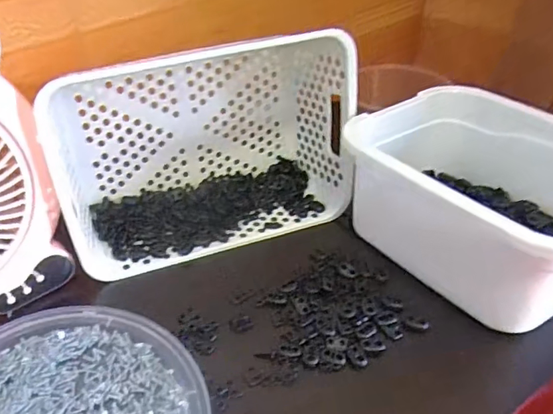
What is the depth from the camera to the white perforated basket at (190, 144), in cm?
54.4
